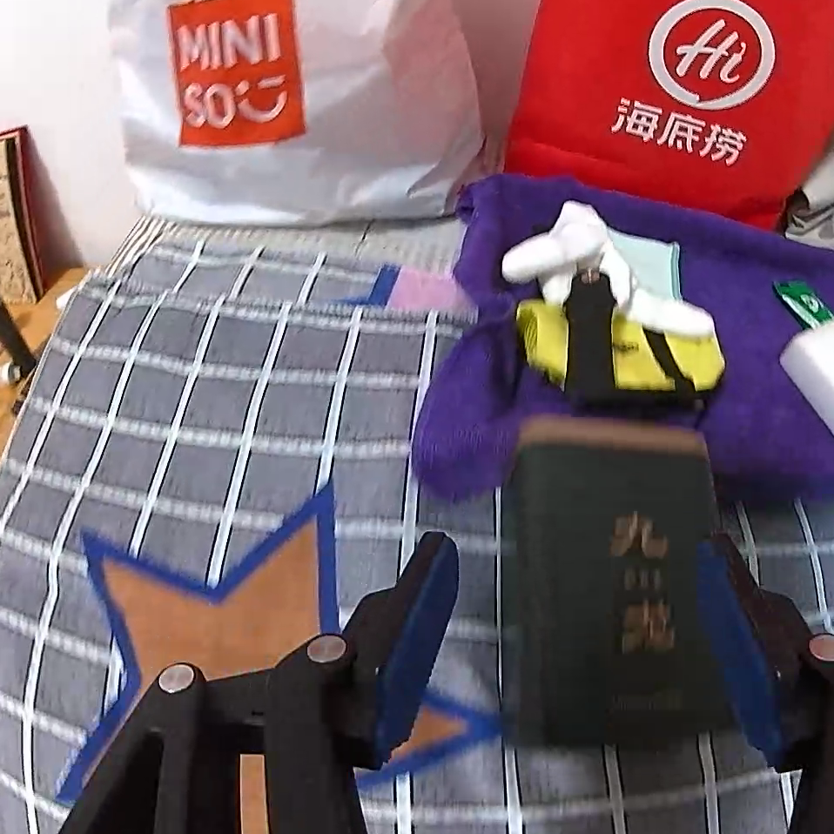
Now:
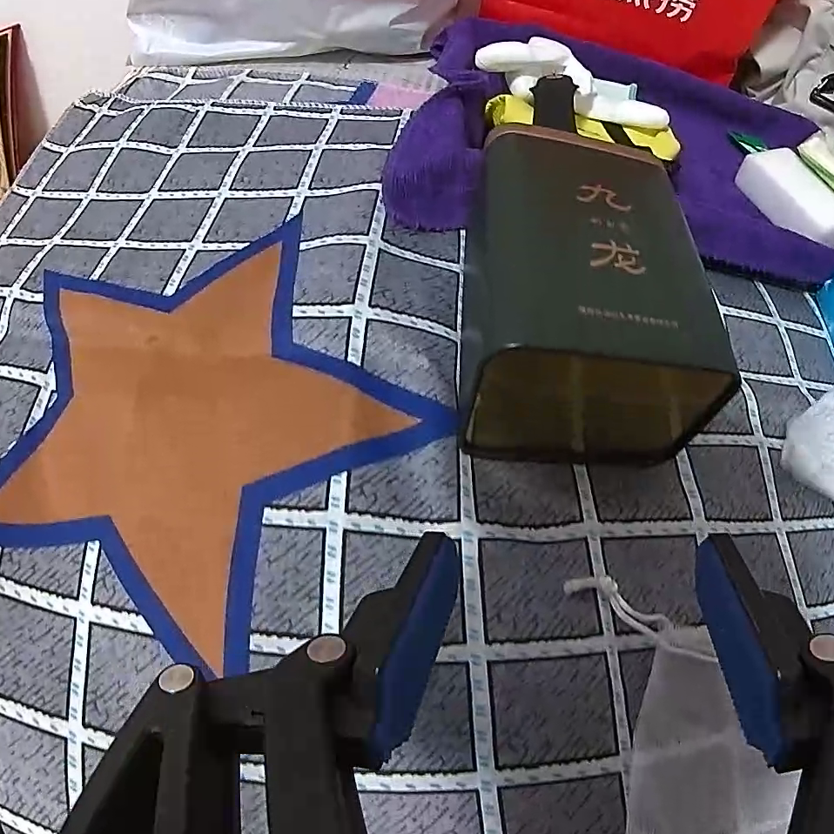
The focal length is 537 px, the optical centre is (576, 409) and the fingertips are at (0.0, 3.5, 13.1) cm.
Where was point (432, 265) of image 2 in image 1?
[468, 549]
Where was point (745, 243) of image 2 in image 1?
[788, 455]
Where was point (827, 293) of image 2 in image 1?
out of view
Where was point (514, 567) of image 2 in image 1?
out of view
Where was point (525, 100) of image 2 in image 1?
[559, 314]
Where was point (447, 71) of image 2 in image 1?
[473, 289]
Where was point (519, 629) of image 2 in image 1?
out of view
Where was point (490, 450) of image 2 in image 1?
[531, 743]
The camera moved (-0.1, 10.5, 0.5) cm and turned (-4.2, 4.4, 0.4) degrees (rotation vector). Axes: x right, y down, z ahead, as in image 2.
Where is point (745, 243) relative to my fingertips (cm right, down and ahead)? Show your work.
Match in image 1: (788, 455)
Lens distortion: too large to triangulate
Estimated depth: about 26.6 cm
Right of the camera: about 9.0 cm
Down from the camera: about -8.9 cm
From the fingertips = (right, down, depth) - fingertips = (9.0, -8.9, 26.6) - (0.0, 3.5, 13.1) = (9.0, -12.4, 13.5) cm
If I closed now, would that point be between the fingertips? no
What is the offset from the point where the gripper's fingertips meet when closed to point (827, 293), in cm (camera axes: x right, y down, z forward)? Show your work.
Match in image 1: out of view, so can't triangulate
Estimated depth: about 29.7 cm
Right of the camera: about 15.3 cm
Down from the camera: about -7.1 cm
From the fingertips = (right, down, depth) - fingertips = (15.3, -7.1, 29.7) - (0.0, 3.5, 13.1) = (15.3, -10.6, 16.6) cm
If I closed now, would that point be between the fingertips? no
